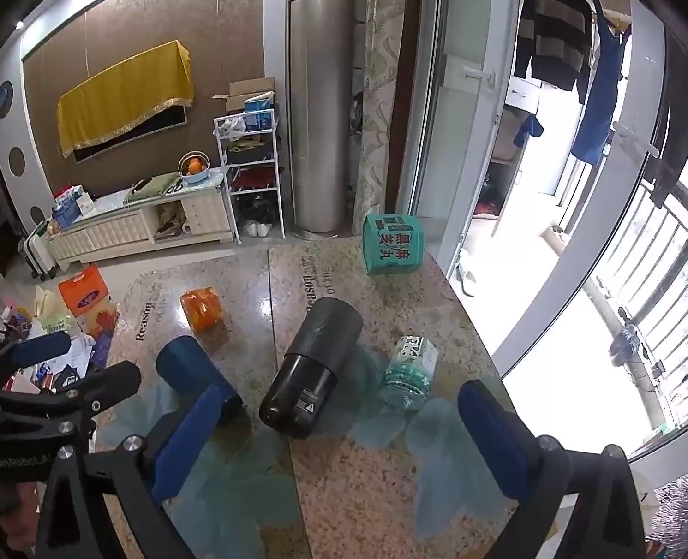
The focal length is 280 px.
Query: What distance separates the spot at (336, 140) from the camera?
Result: It's roughly 146.8 centimeters from the lens.
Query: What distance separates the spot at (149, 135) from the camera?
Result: It's roughly 146.0 centimeters from the lens.
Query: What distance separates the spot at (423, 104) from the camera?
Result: It's roughly 119.0 centimeters from the lens.
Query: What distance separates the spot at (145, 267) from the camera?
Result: It's roughly 162.5 centimeters from the lens.
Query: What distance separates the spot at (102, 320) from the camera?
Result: It's roughly 69.5 centimeters from the lens.
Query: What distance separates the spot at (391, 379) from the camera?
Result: It's roughly 32.2 centimeters from the lens.
